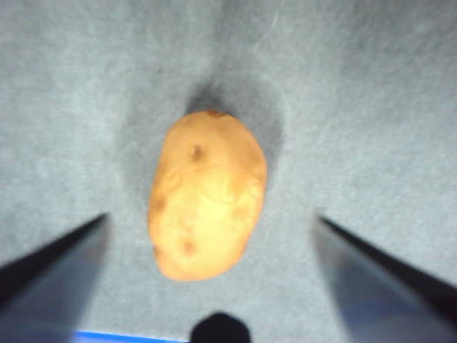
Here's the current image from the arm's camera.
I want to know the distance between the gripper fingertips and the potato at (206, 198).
0.031 m
